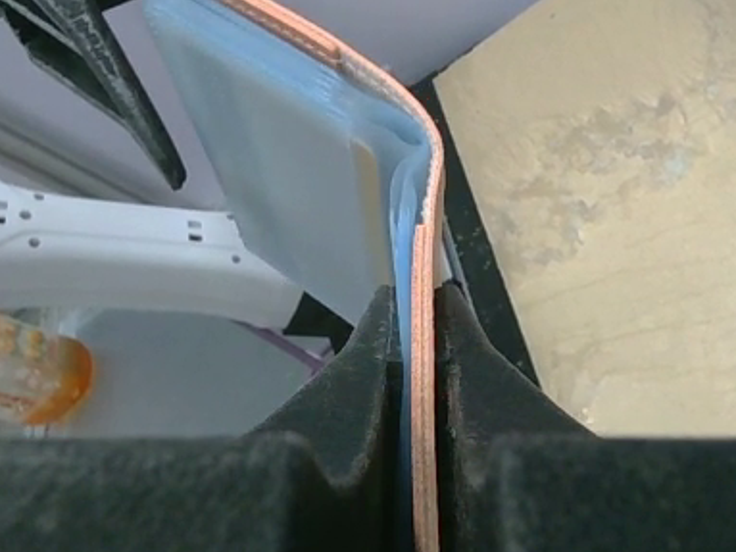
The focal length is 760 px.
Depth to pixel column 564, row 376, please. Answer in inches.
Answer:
Roughly 20.0 inches
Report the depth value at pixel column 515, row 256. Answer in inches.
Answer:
Roughly 22.4 inches
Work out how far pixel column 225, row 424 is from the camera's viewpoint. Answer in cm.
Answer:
Roughly 70.8 centimeters
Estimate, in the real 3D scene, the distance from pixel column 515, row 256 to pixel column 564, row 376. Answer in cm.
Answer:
Roughly 10.5 centimeters
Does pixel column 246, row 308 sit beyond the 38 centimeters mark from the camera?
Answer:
Yes
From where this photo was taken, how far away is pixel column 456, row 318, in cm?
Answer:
Roughly 12.0 centimeters
